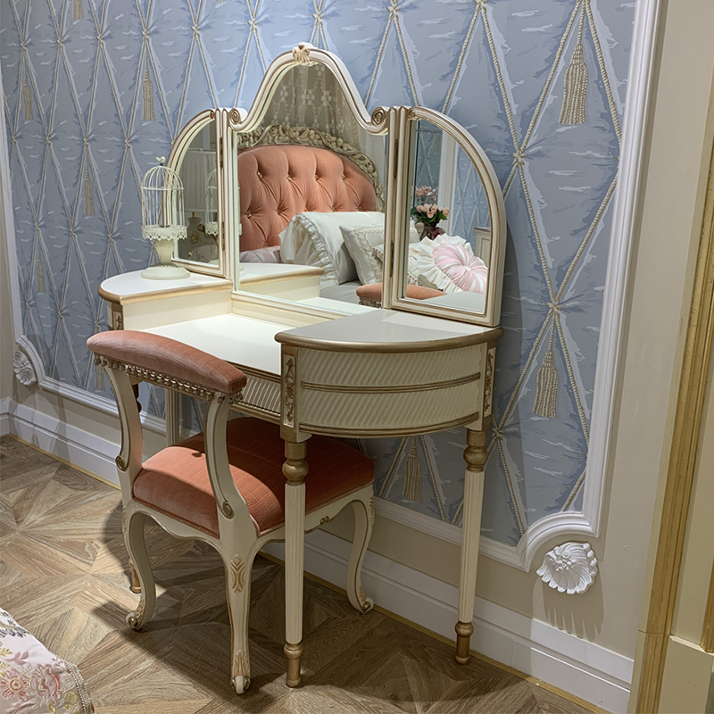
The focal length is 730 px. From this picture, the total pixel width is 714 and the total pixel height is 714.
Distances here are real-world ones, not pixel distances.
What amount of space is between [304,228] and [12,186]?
1.67 m

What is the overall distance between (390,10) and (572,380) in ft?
3.46

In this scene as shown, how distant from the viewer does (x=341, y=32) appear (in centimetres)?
200

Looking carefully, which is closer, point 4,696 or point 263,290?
point 4,696

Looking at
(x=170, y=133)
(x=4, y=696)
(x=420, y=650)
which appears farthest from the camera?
(x=170, y=133)

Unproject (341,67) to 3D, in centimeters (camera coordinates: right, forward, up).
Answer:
(-4, 197, 78)

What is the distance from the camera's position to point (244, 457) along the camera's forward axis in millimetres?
1913

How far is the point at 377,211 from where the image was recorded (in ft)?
6.45

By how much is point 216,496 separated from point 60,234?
175 centimetres

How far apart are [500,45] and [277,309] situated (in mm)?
980

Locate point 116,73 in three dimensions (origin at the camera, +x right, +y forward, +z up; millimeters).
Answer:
(-859, 2617, 1012)

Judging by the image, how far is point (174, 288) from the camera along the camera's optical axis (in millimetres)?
2229

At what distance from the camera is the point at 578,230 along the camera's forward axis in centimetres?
170

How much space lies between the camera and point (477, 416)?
5.97ft

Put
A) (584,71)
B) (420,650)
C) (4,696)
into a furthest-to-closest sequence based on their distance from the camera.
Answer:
(420,650) > (584,71) > (4,696)

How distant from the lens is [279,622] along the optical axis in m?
2.14

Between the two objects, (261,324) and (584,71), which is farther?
(261,324)

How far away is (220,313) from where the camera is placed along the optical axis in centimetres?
237

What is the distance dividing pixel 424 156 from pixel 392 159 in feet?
0.29

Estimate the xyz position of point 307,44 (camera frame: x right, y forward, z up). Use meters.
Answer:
(-0.14, 2.02, 0.86)

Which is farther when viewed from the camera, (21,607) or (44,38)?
(44,38)

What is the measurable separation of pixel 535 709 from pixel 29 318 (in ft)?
8.43

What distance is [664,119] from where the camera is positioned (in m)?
1.54
